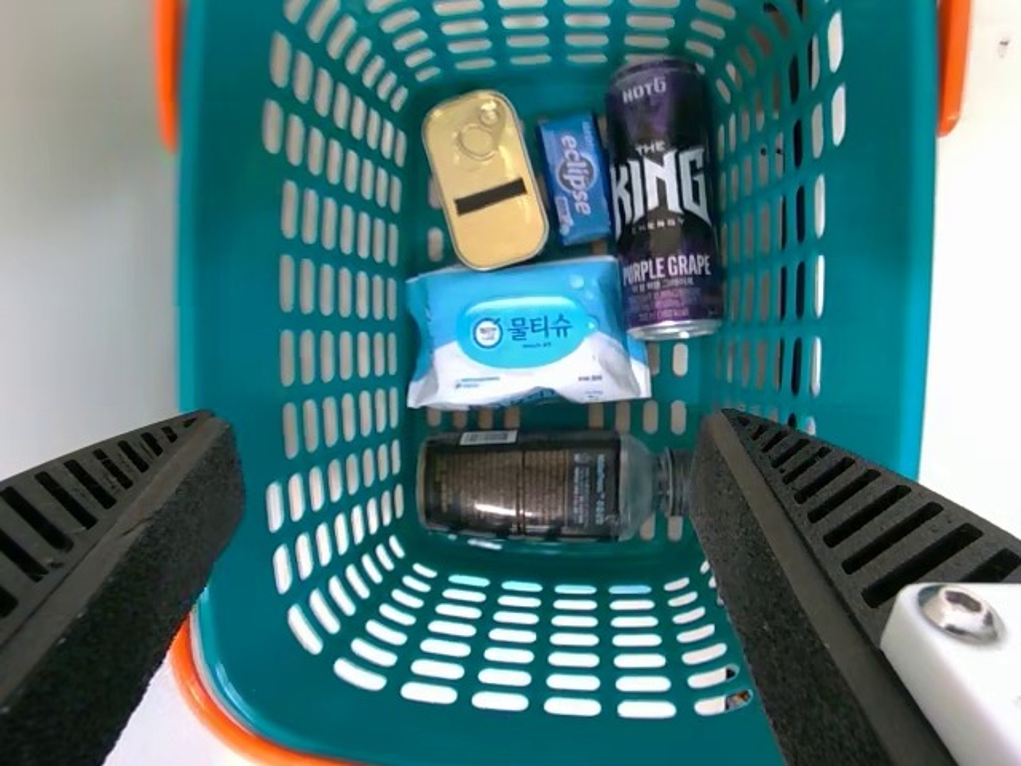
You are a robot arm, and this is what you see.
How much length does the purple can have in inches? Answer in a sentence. The maximum extent of the purple can is roughly 6.1 inches.
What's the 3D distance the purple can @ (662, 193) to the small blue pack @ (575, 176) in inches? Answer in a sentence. The purple can and the small blue pack sit about 2.6 inches from each other.
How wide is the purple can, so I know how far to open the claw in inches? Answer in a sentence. From the image, the width of the purple can is estimated at 2.2 inches.
